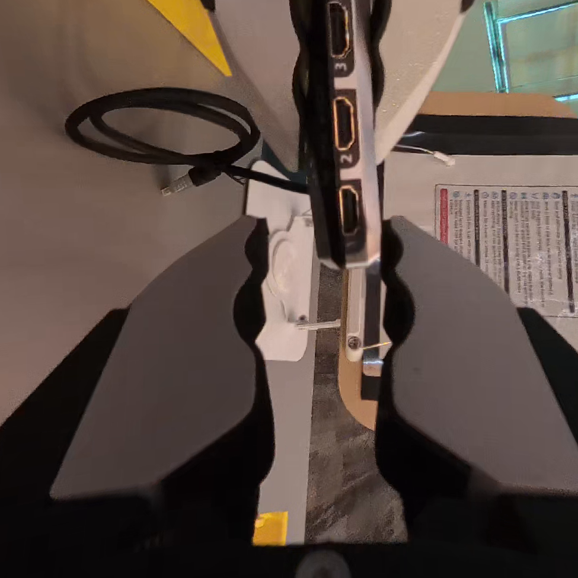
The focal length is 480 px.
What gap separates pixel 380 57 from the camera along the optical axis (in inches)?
5.31

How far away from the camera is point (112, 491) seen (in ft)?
0.223

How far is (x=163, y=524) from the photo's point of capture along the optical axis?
69 millimetres

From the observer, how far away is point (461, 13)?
129mm

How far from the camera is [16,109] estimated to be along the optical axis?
30.8cm

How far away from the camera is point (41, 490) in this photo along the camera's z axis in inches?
2.70

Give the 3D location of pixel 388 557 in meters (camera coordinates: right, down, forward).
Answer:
(0.011, 0.029, 0.054)

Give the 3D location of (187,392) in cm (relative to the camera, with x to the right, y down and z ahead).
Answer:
(-1.6, 1.6, 8.0)

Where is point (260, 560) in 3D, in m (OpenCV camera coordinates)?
(-0.003, 0.029, 0.055)

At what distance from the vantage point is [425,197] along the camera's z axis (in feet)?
1.492

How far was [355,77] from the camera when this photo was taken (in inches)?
5.28

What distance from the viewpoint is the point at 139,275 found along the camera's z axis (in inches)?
15.68
